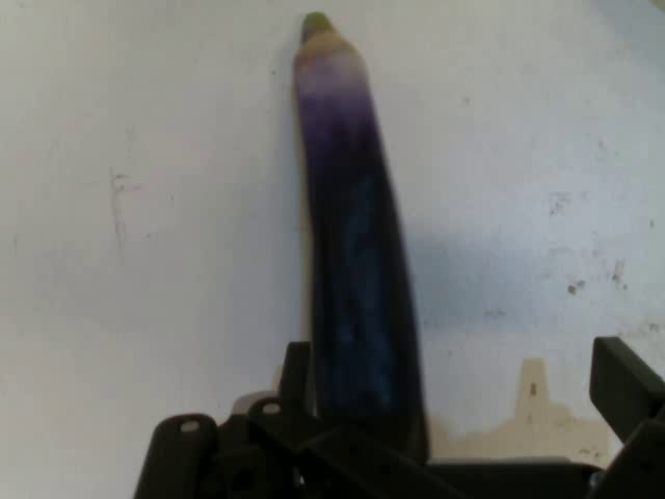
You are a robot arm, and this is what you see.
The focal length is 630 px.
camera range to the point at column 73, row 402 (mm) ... 268
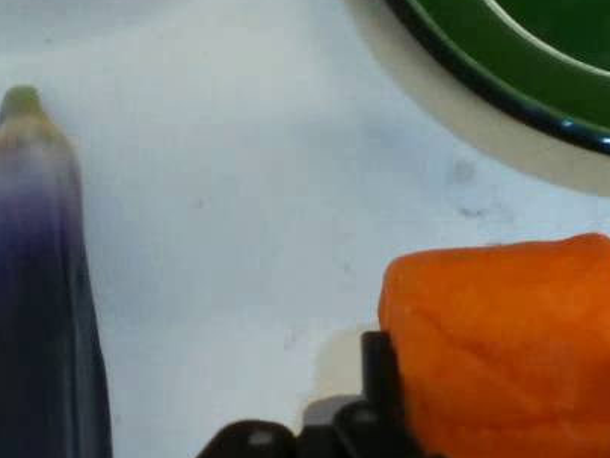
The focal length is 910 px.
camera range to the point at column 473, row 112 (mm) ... 303
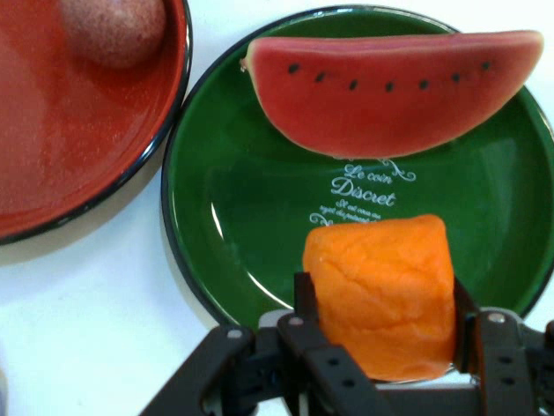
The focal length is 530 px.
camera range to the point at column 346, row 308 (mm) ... 157
